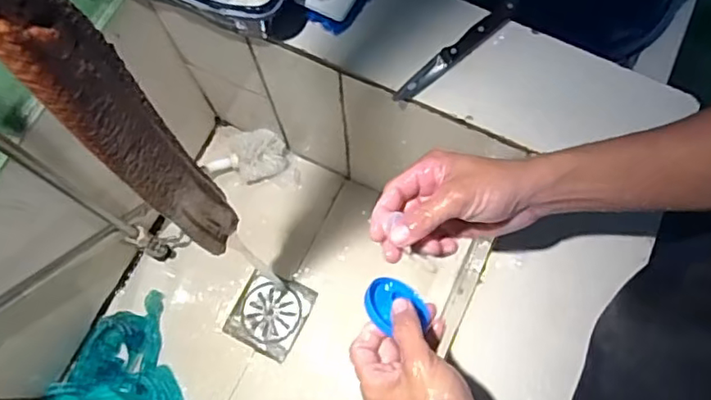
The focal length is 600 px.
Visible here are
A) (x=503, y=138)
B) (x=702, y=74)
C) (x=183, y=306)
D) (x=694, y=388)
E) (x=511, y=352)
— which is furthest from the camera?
(x=702, y=74)

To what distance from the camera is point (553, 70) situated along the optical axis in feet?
2.025

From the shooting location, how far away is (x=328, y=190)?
0.984 m

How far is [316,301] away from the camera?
36.37 inches

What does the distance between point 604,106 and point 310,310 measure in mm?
529

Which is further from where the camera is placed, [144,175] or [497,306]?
[497,306]

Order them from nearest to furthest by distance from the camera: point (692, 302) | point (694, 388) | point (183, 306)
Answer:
1. point (694, 388)
2. point (692, 302)
3. point (183, 306)

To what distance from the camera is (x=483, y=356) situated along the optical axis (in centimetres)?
53.1

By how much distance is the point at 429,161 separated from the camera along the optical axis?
46.4 centimetres

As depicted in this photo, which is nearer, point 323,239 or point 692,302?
point 692,302

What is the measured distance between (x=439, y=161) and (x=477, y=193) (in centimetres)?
4.5

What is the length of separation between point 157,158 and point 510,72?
37.7 cm

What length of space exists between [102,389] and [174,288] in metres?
0.167

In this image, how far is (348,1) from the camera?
614 mm

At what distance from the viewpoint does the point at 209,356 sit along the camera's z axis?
0.905m

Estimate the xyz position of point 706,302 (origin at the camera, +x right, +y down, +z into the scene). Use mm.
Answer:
(208, 61, 342)

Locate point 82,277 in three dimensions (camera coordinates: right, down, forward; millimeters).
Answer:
(-397, 112, 898)

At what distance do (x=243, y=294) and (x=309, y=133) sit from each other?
0.274 metres

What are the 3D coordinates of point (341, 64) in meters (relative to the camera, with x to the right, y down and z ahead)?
(-0.015, -0.144, 0.631)

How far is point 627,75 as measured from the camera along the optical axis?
0.612 m

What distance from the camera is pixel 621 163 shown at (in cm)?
42.4

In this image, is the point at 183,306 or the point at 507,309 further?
the point at 183,306

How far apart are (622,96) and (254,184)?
0.575 meters
